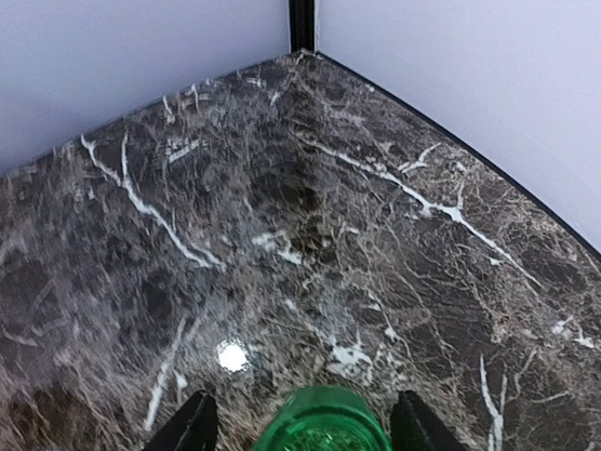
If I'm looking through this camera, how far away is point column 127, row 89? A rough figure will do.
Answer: Its depth is about 0.45 meters.
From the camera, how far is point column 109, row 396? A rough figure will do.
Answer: Roughly 0.21 meters.
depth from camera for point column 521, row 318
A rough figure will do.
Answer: 0.24 meters.
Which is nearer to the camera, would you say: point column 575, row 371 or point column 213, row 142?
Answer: Point column 575, row 371, by the look of it.
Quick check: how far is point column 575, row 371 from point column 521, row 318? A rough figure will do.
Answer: Best guess: 0.06 meters.
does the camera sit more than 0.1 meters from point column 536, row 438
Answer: yes
